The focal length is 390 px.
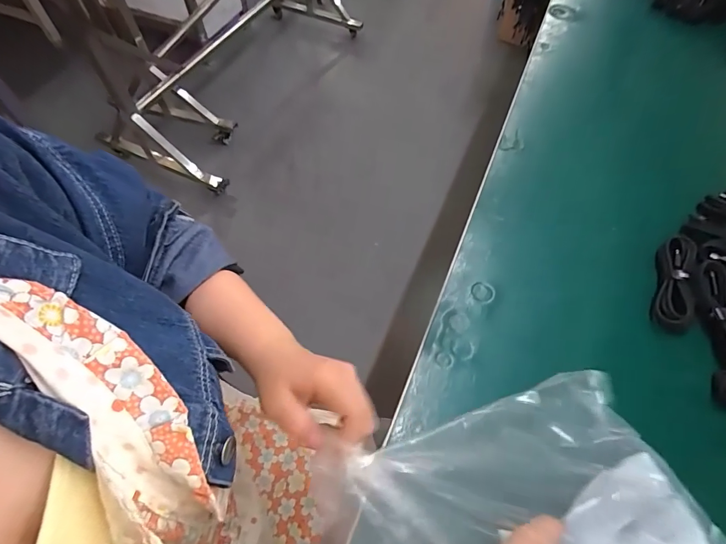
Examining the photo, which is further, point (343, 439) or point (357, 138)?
point (357, 138)

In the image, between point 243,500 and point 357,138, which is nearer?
point 243,500

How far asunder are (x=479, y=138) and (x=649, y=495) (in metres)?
1.420

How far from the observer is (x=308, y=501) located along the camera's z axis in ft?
1.525

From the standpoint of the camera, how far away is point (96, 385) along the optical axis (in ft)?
0.639

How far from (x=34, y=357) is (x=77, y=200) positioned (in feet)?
0.420

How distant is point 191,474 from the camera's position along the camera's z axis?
0.209 meters

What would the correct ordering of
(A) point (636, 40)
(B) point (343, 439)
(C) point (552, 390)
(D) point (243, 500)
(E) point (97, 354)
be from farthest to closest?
(A) point (636, 40) > (D) point (243, 500) > (C) point (552, 390) > (B) point (343, 439) > (E) point (97, 354)

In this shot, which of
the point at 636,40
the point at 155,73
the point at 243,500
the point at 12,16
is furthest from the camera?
the point at 12,16

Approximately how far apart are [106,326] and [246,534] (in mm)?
293

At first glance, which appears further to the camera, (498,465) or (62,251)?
(498,465)

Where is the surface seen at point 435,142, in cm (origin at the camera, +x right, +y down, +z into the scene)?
(30.6, -54.7, 165.2)

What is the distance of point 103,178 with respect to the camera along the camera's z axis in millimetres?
283

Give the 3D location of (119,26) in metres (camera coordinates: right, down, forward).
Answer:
(-1.088, -1.098, 1.744)

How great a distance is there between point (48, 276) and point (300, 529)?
1.319 feet

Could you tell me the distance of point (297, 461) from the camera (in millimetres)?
480

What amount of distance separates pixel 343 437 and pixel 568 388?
21.0 cm

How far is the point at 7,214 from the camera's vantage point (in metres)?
0.197

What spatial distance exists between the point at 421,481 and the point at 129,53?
1474 millimetres

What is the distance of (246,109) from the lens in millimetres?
1902

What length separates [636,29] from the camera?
29.03 inches

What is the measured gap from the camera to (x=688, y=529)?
28.2cm

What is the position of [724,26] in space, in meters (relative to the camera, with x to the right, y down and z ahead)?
(0.648, -0.441, 0.701)
